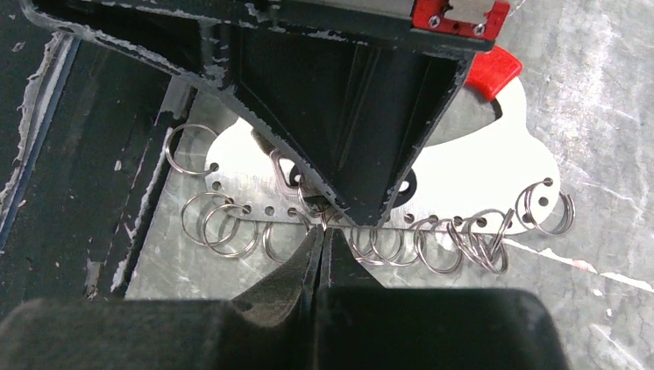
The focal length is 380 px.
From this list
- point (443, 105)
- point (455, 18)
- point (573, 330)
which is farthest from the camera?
point (573, 330)

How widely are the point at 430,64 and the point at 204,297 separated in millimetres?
137

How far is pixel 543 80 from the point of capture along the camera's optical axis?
0.160 m

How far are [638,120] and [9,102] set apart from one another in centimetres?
28.4

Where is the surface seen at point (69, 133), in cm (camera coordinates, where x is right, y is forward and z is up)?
(-12.1, 18.3, 2.4)

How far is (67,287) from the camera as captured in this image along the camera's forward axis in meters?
0.179

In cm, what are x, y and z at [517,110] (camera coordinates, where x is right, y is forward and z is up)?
(8.2, 16.1, 3.2)

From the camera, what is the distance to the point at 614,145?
155 mm

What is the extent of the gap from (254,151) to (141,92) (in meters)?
0.062

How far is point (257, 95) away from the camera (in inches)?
4.25

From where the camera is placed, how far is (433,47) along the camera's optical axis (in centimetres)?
8.2

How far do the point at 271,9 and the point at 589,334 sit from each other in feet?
0.561

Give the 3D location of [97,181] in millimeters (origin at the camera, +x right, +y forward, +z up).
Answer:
(-107, 181, 1)

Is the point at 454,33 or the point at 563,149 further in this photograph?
the point at 563,149

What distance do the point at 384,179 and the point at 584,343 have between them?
11.1 cm

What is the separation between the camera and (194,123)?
0.178 m

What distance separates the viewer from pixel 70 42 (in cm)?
18.4

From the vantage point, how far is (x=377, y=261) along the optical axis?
0.163 metres

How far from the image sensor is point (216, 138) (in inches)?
6.95

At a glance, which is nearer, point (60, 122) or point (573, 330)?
point (573, 330)

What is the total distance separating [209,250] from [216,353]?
0.147 meters

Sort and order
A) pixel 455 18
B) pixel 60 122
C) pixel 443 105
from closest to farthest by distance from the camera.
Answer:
1. pixel 455 18
2. pixel 443 105
3. pixel 60 122

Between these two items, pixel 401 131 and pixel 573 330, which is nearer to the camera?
pixel 401 131
